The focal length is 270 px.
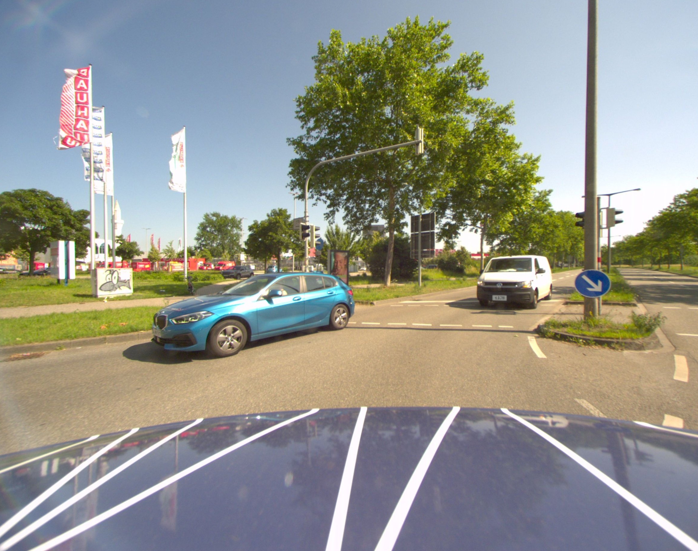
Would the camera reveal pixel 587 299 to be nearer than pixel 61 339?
Yes

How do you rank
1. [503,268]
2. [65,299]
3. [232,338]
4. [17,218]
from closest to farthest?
1. [232,338]
2. [503,268]
3. [65,299]
4. [17,218]

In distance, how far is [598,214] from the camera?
24.7ft

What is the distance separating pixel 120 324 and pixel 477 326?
30.0 ft

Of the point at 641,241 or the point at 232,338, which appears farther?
the point at 641,241

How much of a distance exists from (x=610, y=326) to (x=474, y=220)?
20507 millimetres

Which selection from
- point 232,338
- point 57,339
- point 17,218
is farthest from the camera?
point 17,218

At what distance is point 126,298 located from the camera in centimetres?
1263

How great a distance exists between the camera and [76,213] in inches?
1159

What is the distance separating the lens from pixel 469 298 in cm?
1351

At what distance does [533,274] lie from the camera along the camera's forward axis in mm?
9750

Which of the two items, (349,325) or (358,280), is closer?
(349,325)

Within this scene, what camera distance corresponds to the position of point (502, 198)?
21338mm

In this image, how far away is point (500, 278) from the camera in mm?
9917

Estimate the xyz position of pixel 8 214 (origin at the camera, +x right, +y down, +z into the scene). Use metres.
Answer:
(-29.07, -5.23, 25.22)

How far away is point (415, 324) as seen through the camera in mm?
7702

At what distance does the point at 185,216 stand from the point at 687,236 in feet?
210

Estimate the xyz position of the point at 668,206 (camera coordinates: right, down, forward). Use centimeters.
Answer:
(4696, -1009, 3715)

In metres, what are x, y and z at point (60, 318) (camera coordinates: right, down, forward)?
(-7.90, 1.18, 8.08)

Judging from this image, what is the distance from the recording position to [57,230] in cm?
2678

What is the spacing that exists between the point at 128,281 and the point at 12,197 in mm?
25940

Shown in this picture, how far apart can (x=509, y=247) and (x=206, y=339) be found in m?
37.6

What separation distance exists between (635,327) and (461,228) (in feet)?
80.0
